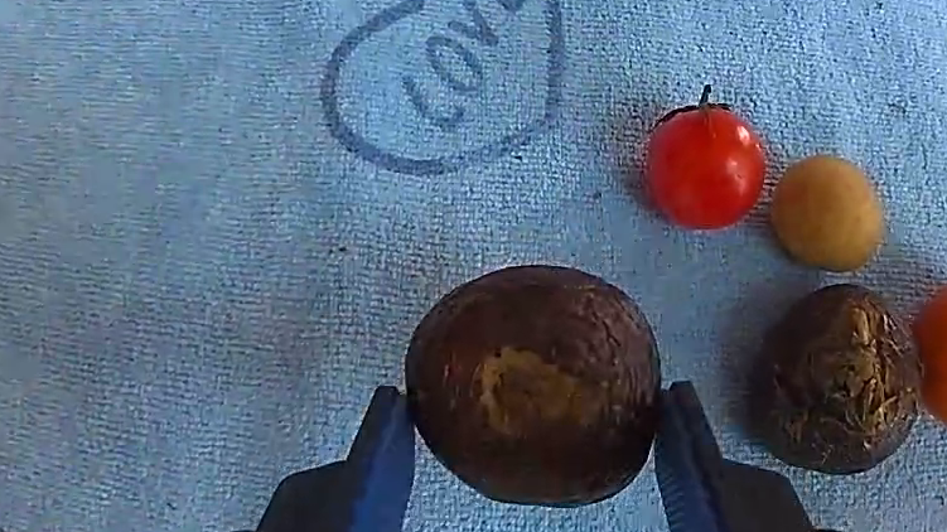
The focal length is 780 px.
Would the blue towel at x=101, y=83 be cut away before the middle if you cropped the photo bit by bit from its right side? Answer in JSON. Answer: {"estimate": "no"}
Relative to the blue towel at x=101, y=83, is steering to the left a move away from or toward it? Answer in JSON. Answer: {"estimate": "toward"}
